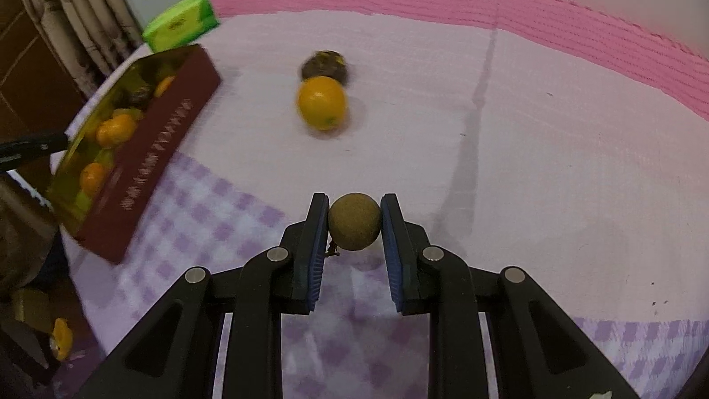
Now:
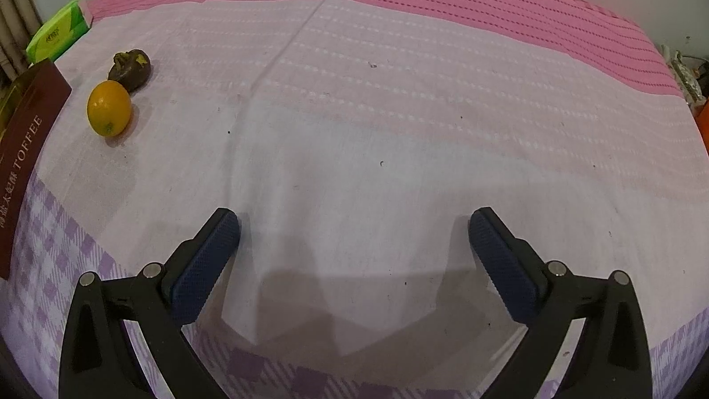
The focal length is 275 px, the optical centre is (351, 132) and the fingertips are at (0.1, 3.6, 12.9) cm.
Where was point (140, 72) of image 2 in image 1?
[341, 72]
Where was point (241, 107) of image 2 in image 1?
[464, 115]
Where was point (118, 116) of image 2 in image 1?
[338, 111]
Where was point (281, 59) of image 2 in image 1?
[488, 80]
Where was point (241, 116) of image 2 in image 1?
[467, 122]
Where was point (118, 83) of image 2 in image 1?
[332, 79]
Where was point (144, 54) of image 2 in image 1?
[340, 56]
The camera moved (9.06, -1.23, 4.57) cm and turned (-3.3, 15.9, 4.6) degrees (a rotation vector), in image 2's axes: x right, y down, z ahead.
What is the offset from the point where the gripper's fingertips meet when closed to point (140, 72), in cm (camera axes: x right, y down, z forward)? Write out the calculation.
Same point in image 1: (341, 72)
Lens distortion: too large to triangulate
Estimated depth ≈ 16.2 cm
Right of the camera ≈ -16.3 cm
Down from the camera ≈ -4.7 cm
Offset = (right, down, depth) - fingertips = (-16.3, -4.7, 16.2) - (0.1, 3.6, 12.9) = (-16.4, -8.3, 3.3) cm
Between the fingers? no
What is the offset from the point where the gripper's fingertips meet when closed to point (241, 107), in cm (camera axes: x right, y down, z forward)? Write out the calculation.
Same point in image 1: (464, 115)
Lens distortion: too large to triangulate
Estimated depth ≈ 15.2 cm
Right of the camera ≈ -6.5 cm
Down from the camera ≈ -1.5 cm
Offset = (right, down, depth) - fingertips = (-6.5, -1.5, 15.2) - (0.1, 3.6, 12.9) = (-6.6, -5.1, 2.3) cm
Between the fingers? no
